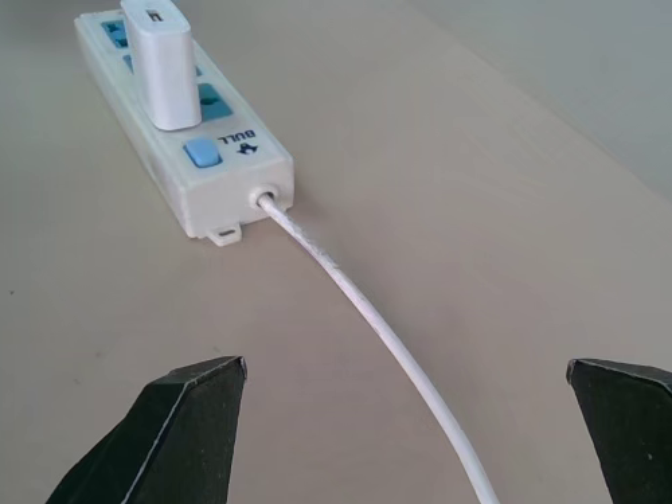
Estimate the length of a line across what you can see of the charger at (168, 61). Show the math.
Actual span ~ 2.8 cm
Opposite edges: (135, 68), (194, 56)
Apparent span = sqrt((194 - 135)**2 + (68 - 56)**2) = 60 px
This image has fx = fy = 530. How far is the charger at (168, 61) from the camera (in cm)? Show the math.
Distance = focal length * actual span / apparent span = 530 * 2.8 / 60 = 24.7 cm
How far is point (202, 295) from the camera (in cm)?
25.6
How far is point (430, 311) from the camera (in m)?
0.269
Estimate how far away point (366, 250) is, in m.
0.289
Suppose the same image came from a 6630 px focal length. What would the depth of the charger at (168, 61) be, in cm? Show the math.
Distance = focal length * actual span / apparent span = 6630 * 2.8 / 60 = 309.4 cm
